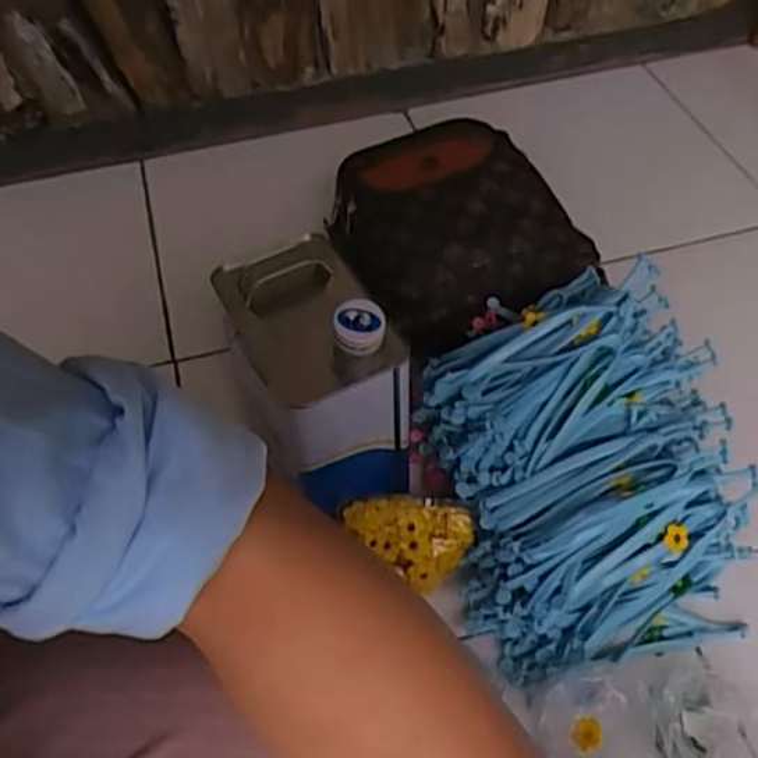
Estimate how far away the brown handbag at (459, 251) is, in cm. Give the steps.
Opposite edges: (357, 278), (541, 174)
Physical size ~ 23.7 cm
Size in pixels = sqrt((541 - 357)**2 + (278 - 174)**2) = 211 px
Focal length ~ 780 px
Depth = focal length * physical size / size in pixels = 780 * 23.7 / 211 = 87.6 cm
